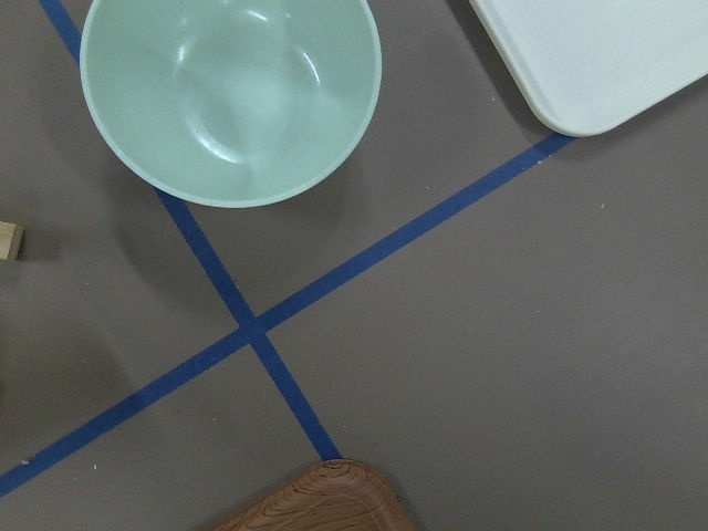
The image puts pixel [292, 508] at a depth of 0.266 metres.
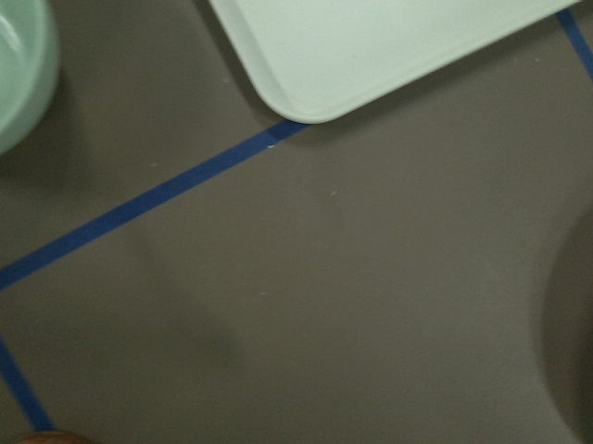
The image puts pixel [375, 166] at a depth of 0.258 metres.
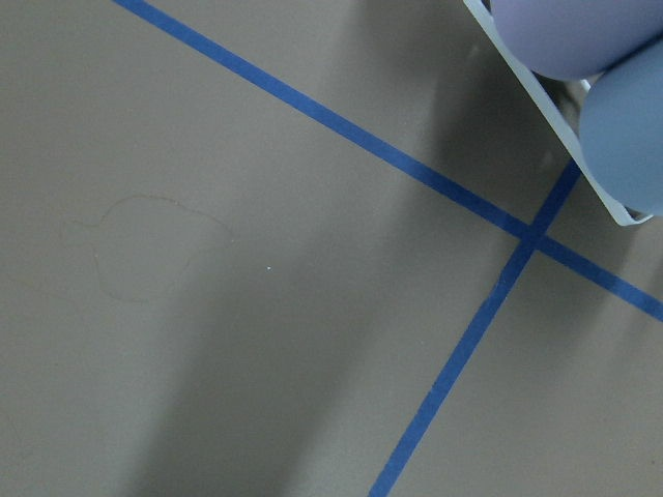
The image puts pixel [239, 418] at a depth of 0.286 metres.
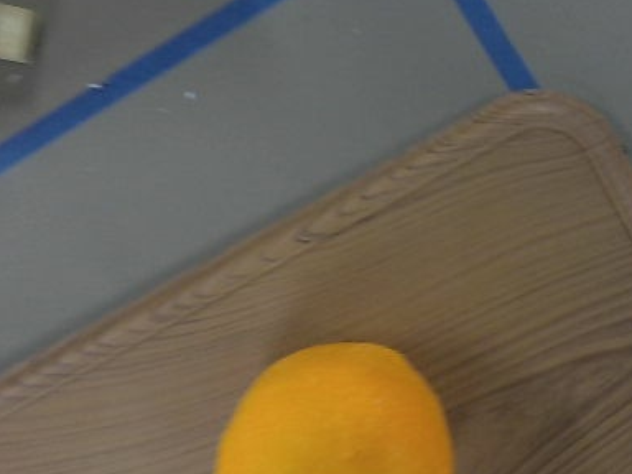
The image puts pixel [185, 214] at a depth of 0.295 metres.
